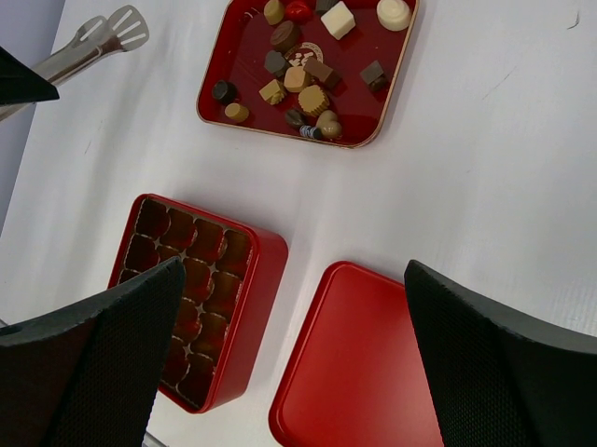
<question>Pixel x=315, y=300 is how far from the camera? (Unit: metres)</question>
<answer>About 0.353 m from the camera.</answer>
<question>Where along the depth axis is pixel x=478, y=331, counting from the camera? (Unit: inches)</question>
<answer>Roughly 3.5 in from the viewpoint.</answer>
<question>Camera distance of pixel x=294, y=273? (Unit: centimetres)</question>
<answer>Maybe 37.3 cm.</answer>
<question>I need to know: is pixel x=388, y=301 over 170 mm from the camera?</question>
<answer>yes</answer>
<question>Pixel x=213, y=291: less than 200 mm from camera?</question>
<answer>no</answer>
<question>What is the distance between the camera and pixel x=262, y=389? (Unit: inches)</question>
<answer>Maybe 14.6 in.</answer>
